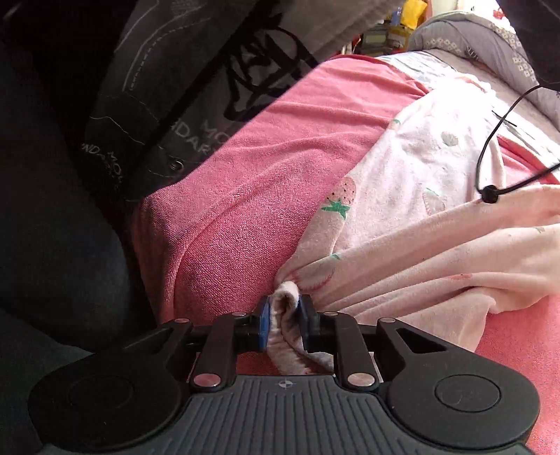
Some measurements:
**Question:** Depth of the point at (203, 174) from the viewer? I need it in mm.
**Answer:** 233 mm from the camera.

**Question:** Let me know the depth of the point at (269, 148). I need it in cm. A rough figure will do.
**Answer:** Its depth is about 25 cm.

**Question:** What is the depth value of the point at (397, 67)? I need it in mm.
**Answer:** Looks like 442 mm.

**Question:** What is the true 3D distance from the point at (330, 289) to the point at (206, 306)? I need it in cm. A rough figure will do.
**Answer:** About 9 cm, straight-line.

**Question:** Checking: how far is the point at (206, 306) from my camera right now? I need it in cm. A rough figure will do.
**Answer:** 18 cm from the camera.

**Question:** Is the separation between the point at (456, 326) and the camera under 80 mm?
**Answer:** no

